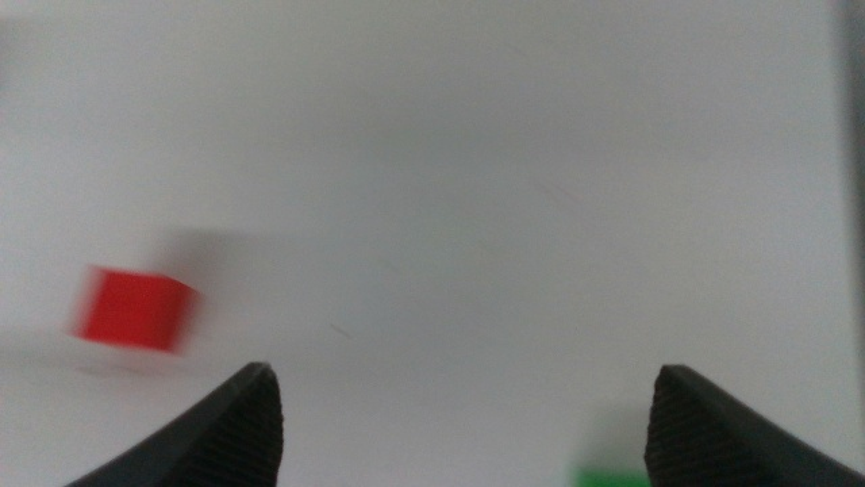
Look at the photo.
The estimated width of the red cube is 2.7 in.
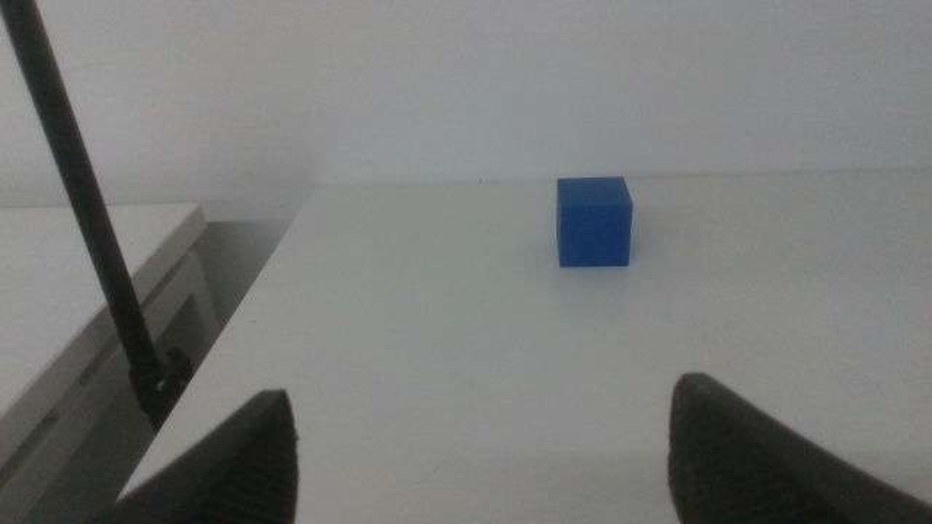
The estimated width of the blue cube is 2.0 in.
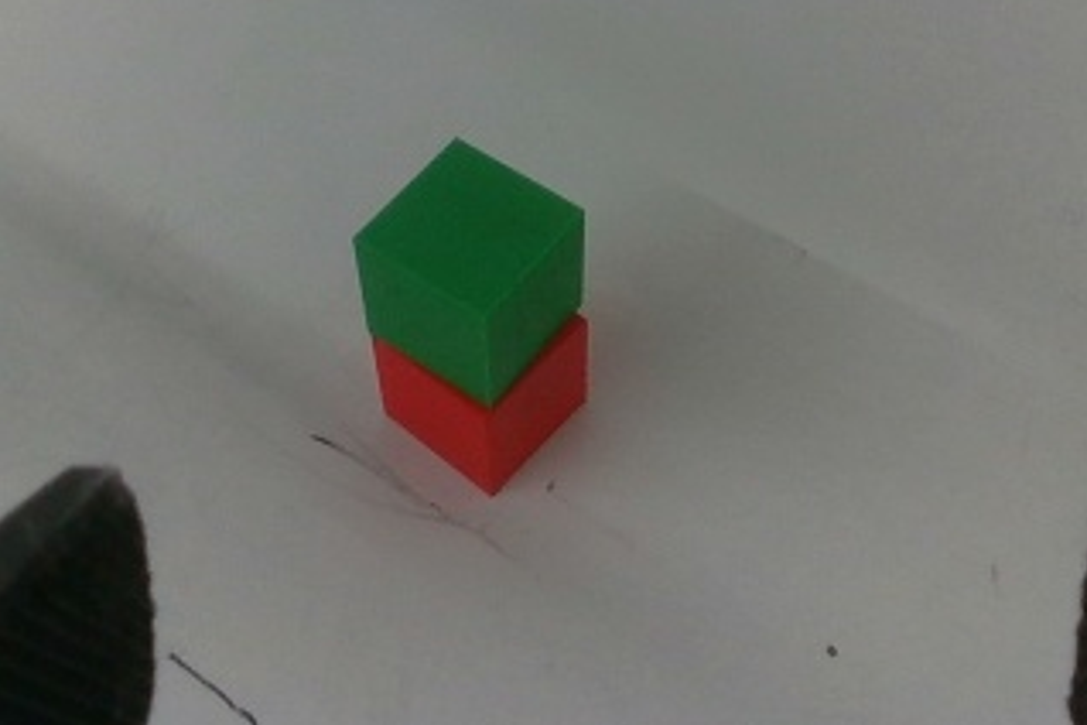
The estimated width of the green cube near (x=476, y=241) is 2.6 in.
